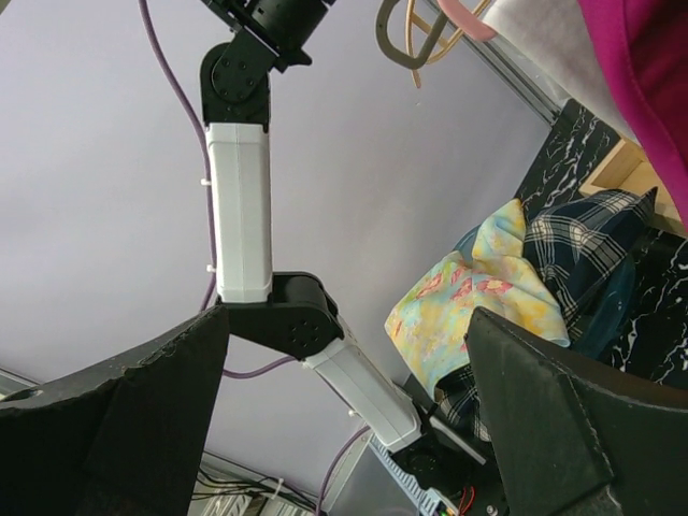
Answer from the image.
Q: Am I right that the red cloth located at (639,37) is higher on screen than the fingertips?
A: Yes.
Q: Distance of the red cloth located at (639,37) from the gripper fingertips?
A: It's 0.184 metres.
